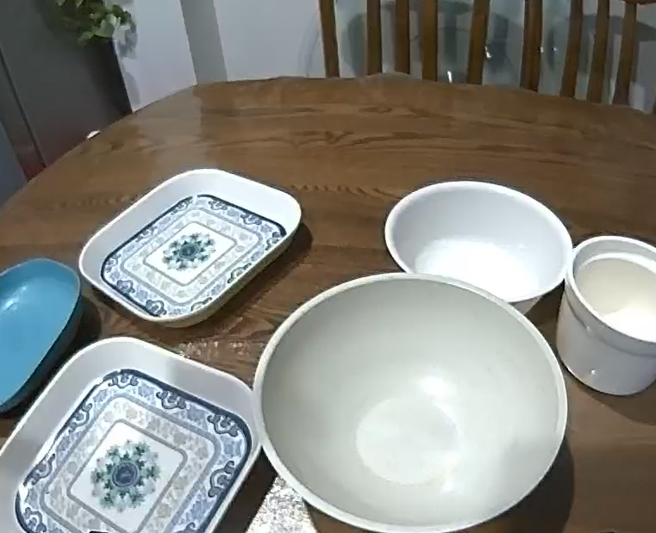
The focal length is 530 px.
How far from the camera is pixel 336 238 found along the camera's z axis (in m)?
0.396

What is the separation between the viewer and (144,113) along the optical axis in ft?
2.038

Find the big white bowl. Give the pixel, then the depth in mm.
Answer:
(411, 405), 272 mm

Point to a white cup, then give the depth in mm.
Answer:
[631, 314], 282 mm

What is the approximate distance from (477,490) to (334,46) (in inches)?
44.02

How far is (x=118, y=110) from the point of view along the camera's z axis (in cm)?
144.5

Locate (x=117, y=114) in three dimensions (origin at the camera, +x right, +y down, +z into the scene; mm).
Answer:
(-611, -473, 1447)

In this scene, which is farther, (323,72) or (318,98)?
(323,72)

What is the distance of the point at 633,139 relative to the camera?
504 millimetres

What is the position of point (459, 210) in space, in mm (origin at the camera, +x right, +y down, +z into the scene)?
(88, -40, 354)

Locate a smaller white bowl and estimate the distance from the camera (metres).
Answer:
(477,243), 0.357 metres

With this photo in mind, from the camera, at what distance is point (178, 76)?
1.361 metres

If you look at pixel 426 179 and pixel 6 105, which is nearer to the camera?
pixel 426 179

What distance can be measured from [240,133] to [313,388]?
0.354 meters

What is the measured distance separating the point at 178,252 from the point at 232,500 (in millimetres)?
208

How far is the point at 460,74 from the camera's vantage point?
48.65 inches

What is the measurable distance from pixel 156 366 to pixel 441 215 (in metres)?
0.208

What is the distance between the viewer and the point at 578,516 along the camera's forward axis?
223 millimetres

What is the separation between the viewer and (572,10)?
102.1cm

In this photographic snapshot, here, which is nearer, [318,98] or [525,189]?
[525,189]
